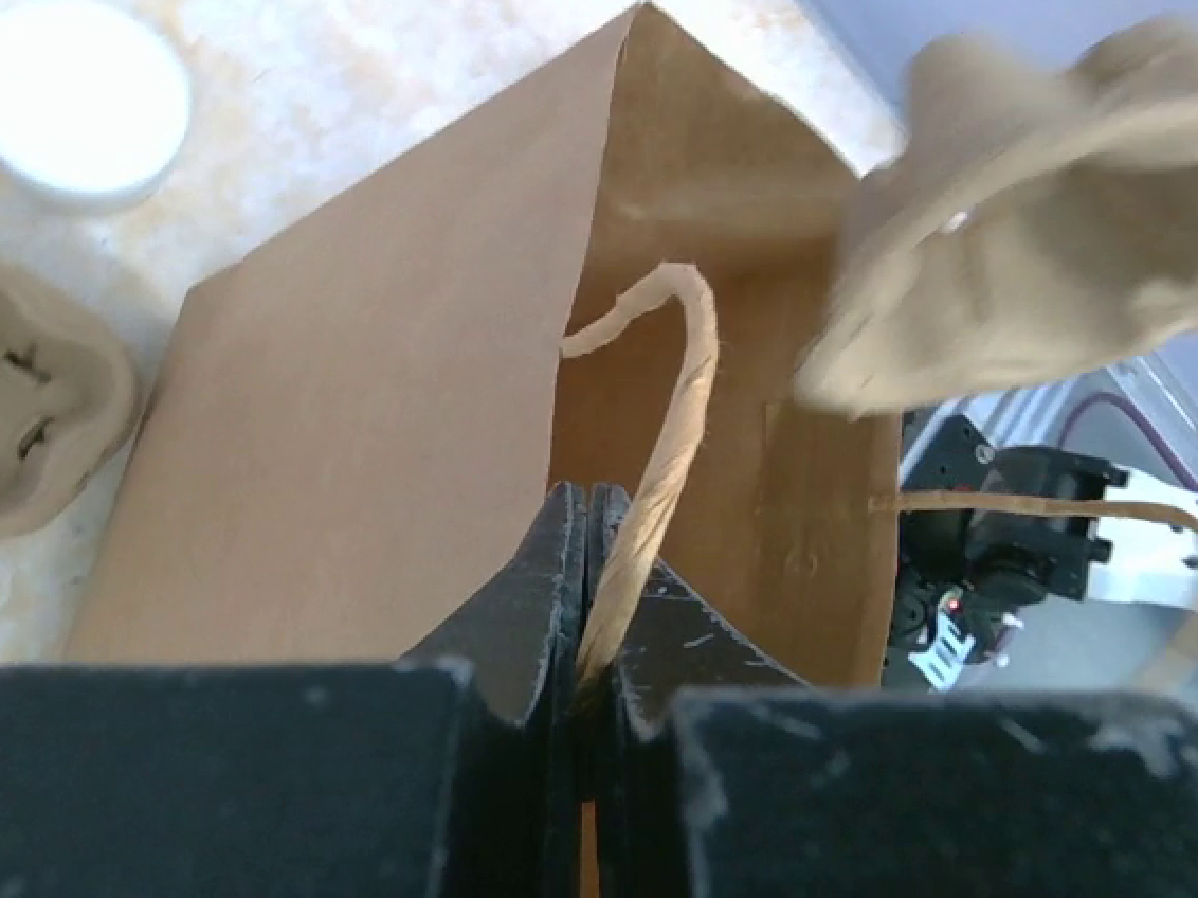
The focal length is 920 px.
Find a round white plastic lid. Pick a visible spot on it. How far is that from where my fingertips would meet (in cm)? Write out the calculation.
Where the fingertips would meet: at (588, 509), depth ≈ 14.9 cm
Round white plastic lid: at (77, 87), depth ≈ 42.8 cm
Ahead = object depth − fingertip depth = 42.8 − 14.9 = 27.9 cm
Right of the fingertips ≈ -24.2 cm
Down from the fingertips ≈ -16.2 cm
Distance = √(ahead² + right² + down²) = √(27.9² + (-24.2)² + (-16.2)²) = 40.3 cm
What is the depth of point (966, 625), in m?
0.653
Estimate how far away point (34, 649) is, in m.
0.421
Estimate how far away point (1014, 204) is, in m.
0.196
